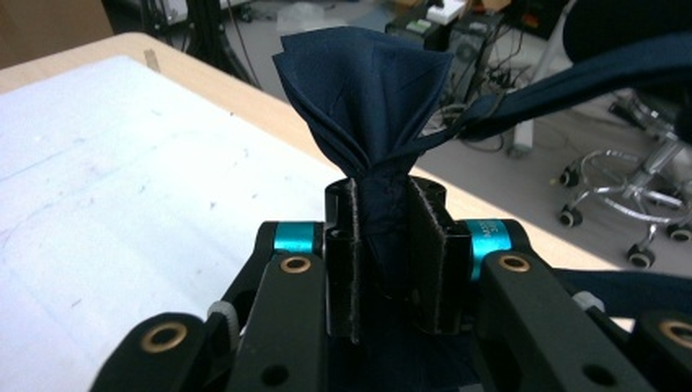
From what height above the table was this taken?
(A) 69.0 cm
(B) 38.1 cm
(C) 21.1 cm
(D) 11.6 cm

C

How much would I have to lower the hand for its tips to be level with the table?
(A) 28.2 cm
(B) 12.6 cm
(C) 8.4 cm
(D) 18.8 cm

B

